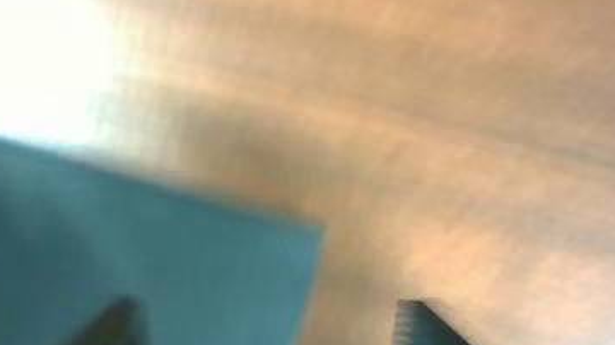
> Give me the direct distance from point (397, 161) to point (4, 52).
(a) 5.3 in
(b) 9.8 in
(b)
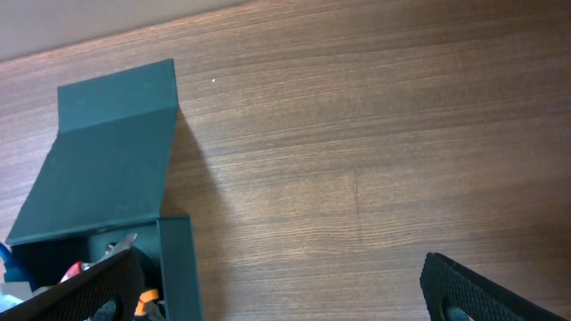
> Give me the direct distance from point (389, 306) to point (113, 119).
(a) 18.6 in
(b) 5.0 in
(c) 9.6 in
(a)
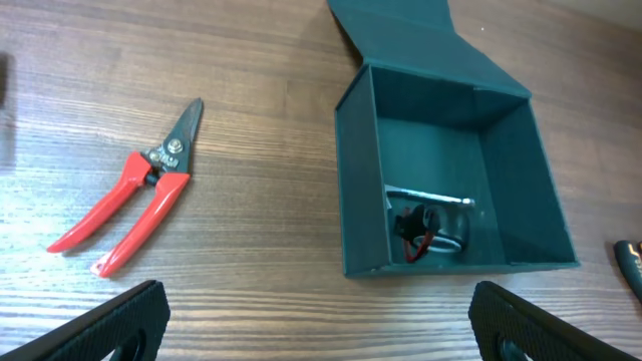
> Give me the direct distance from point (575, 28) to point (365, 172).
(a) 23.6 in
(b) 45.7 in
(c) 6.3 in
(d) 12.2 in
(a)
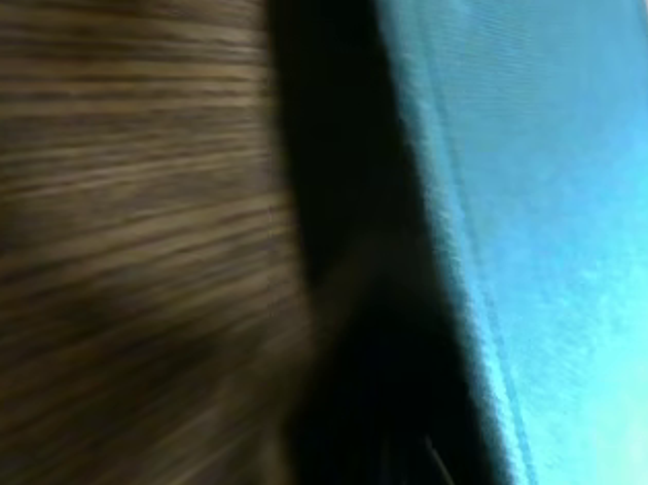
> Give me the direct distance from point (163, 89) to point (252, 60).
0.7 in
